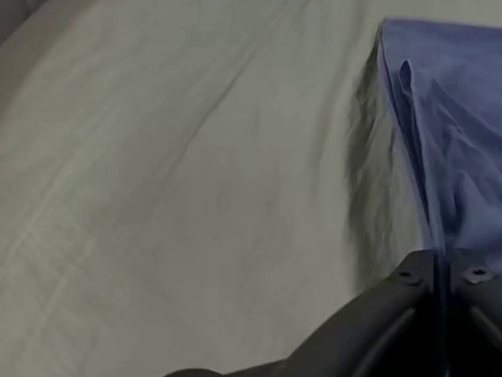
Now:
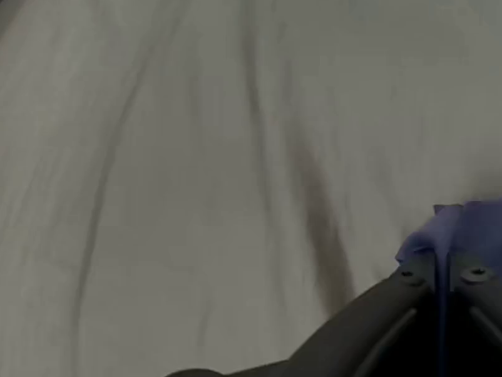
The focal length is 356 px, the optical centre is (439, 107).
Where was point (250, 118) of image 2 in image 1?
[361, 48]
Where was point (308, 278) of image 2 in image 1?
[380, 118]
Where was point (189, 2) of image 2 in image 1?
out of view
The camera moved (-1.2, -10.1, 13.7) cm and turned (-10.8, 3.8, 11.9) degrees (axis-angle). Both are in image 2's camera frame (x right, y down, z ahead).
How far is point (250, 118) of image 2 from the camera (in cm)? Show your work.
In image 1: (361, 48)
Lens distortion: too large to triangulate
Depth ≈ 16.7 cm
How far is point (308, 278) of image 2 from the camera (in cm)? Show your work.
In image 1: (380, 118)
Lens distortion: too large to triangulate
Depth ≈ 12.8 cm
